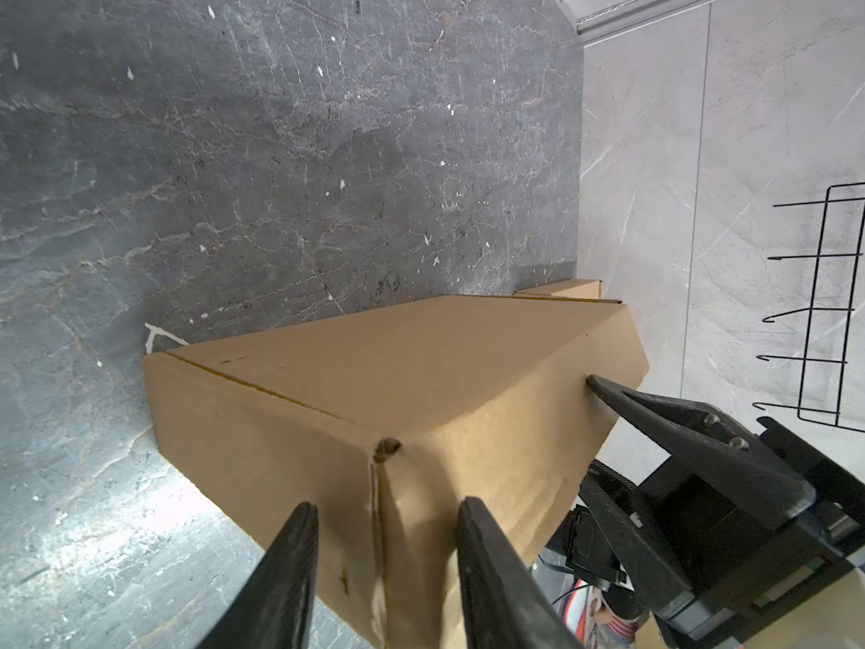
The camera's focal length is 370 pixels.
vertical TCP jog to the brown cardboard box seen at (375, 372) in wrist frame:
up 0.9 cm
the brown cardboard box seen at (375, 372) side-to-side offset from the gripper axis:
left 0.4 cm
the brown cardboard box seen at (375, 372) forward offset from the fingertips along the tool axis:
5.1 cm
